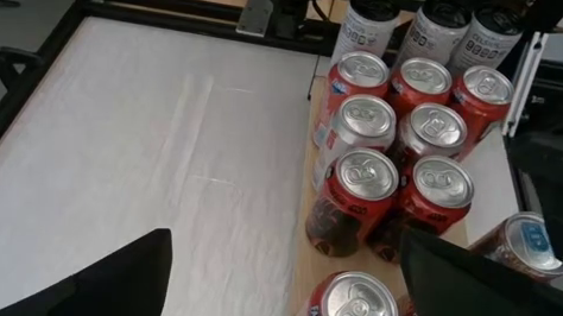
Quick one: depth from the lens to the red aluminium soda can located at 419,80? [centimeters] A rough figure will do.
41 cm, roughly.
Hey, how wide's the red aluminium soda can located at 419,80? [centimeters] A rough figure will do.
Around 7 cm, I'd say.
